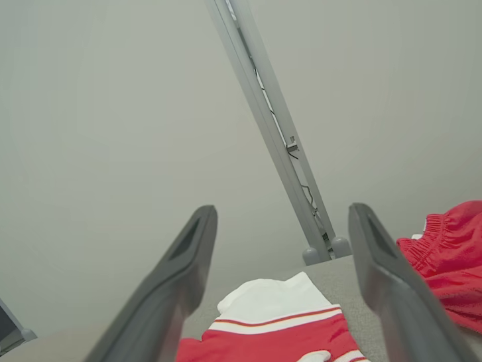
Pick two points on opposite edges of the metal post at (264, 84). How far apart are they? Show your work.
Physical size ≈ 7.1 cm
Edge pixels: (244, 93), (276, 80)
Apparent size = sqrt((276 - 244)^2 + (93 - 80)^2) = 35 px
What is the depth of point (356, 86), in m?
0.65
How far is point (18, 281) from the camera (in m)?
0.94
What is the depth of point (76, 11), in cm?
64.8
